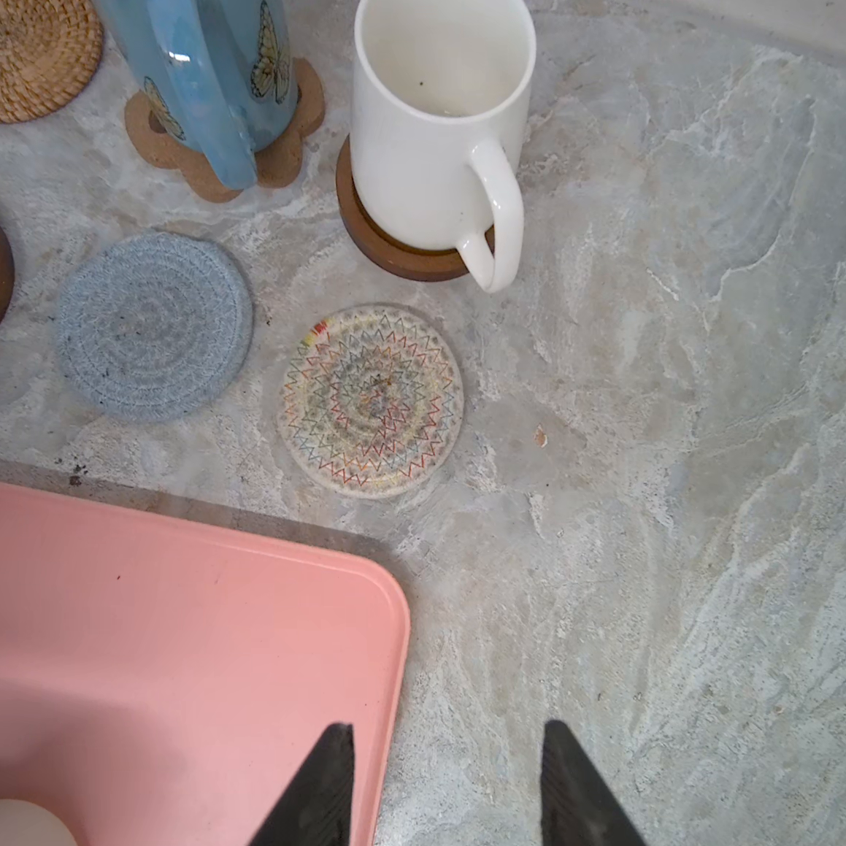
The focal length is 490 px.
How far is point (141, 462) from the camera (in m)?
0.27
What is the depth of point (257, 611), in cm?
26.5
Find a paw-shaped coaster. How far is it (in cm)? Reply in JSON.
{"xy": [288, 163], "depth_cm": 30.0}
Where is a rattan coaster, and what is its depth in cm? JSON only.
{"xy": [4, 57], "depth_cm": 29.5}
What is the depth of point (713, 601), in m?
0.29
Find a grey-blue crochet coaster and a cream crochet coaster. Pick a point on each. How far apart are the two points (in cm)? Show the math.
Grey-blue crochet coaster: at (155, 325), depth ≈ 27.9 cm
Cream crochet coaster: at (371, 398), depth ≈ 28.4 cm
Offset across the image ≈ 12.6 cm
Depth offset = 28.4 - 27.9 = 0.5 cm
Distance = sqrt(offset across the image^2 + depth offset^2) = sqrt(12.6^2 + 0.5^2) = 12.6 cm
